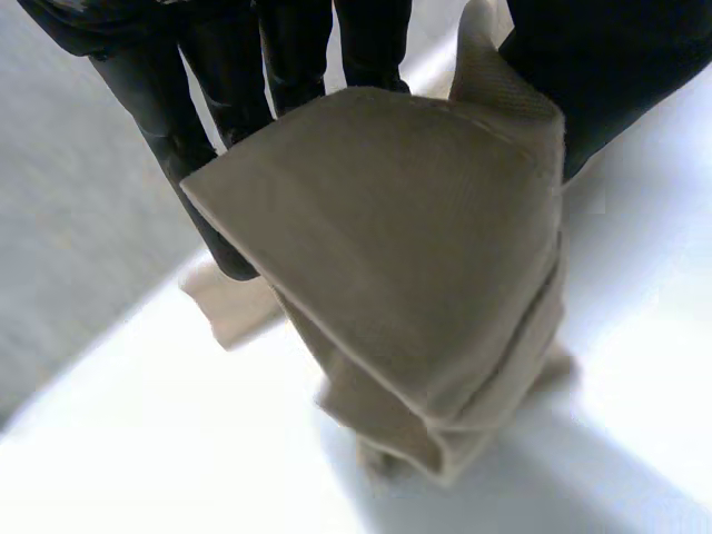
Give me the depth of the surface at 169,416.

About 0.425m

Give me the range from the camera to the surface at 38,498.

About 0.450m

What's the straight distance from the surface at 38,498 over to the surface at 25,408?

About 0.236m

